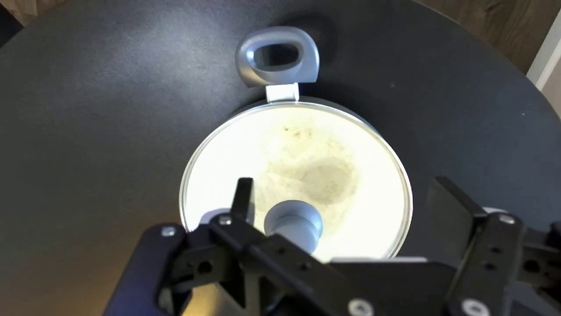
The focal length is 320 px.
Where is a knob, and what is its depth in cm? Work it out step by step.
Pixel: (294, 224)
Edges: (269, 211), (321, 234)
Apparent size = √((321 - 269)² + (234 - 211)²) = 57 px
True size ≈ 6.1 cm
Depth = focal length × true size / apparent size = 320 × 6.1 / 57 = 34.2 cm
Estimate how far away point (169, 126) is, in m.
0.428
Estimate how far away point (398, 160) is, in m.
0.339
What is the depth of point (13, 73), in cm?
41.2
